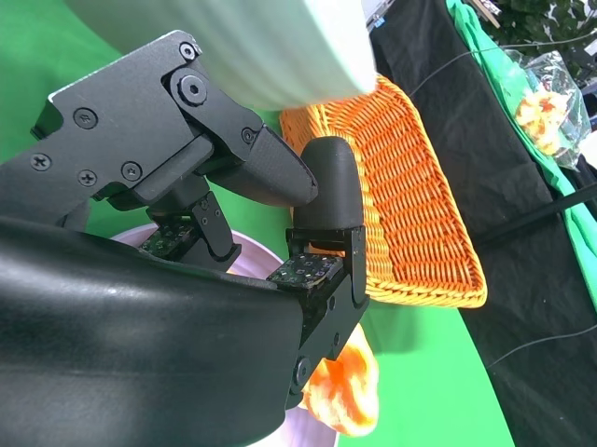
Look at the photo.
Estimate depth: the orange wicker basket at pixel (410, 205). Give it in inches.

16.7 in

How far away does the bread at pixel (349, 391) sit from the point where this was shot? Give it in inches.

8.0 in

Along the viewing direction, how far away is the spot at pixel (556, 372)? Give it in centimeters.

67.7 cm

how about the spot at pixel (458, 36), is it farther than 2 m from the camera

no

